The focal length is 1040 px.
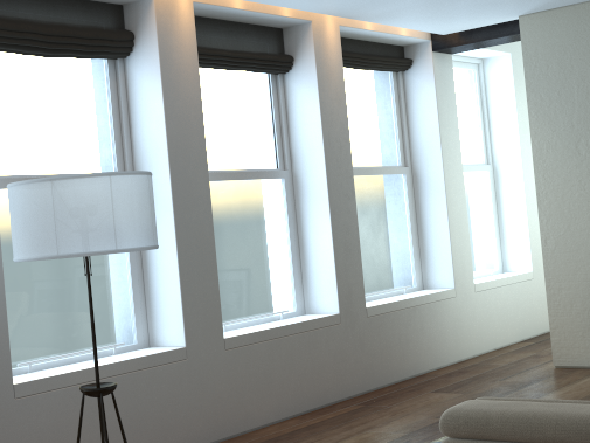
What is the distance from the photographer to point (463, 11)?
28.0ft

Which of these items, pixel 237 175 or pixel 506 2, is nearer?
pixel 237 175

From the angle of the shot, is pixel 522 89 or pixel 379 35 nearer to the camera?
pixel 379 35

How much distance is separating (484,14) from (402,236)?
2191mm

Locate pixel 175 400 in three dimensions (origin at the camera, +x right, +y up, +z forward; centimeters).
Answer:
(-77, -115, 664)

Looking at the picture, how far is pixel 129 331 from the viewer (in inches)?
268

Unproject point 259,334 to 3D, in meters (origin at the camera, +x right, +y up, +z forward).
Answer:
(-0.25, -0.81, 7.41)

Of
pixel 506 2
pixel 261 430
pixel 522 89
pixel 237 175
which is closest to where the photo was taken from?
pixel 261 430

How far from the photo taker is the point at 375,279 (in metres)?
9.38

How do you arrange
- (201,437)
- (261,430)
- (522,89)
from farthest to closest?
(522,89) > (261,430) > (201,437)

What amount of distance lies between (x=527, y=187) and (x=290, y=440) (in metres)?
5.45

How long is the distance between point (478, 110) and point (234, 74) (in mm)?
4201

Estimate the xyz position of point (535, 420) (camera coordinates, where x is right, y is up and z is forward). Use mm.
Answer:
(817, -679, 3671)

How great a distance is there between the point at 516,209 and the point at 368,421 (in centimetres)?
471

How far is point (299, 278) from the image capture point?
8.43 meters

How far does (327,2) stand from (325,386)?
288 cm

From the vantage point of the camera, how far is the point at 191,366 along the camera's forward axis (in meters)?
6.79

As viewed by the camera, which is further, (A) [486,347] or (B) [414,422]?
(A) [486,347]

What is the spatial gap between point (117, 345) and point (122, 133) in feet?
4.67

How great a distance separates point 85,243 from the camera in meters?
4.56

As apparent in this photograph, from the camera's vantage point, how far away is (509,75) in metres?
11.3

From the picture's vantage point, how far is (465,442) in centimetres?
383

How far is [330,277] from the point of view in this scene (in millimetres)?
8296
